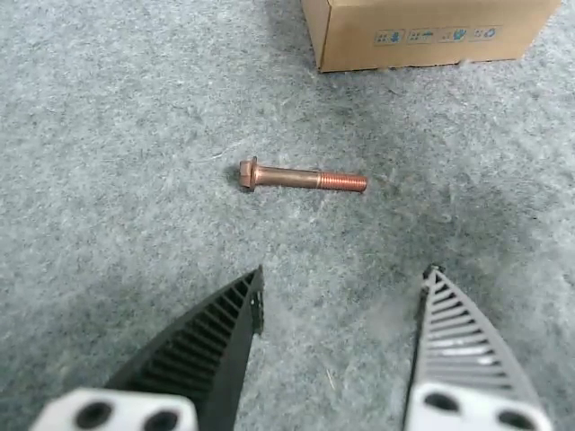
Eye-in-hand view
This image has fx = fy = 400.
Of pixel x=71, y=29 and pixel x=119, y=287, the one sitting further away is pixel x=71, y=29.
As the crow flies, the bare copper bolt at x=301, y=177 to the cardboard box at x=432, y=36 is 135 mm.
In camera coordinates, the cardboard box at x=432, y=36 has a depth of 270 mm.
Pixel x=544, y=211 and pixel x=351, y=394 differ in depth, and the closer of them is pixel x=351, y=394.
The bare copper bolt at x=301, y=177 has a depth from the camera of 236 mm.
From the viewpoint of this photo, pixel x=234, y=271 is 217 mm away.
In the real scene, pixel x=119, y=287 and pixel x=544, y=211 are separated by 244 mm, point to point.
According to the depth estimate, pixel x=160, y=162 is 248 mm from the camera.
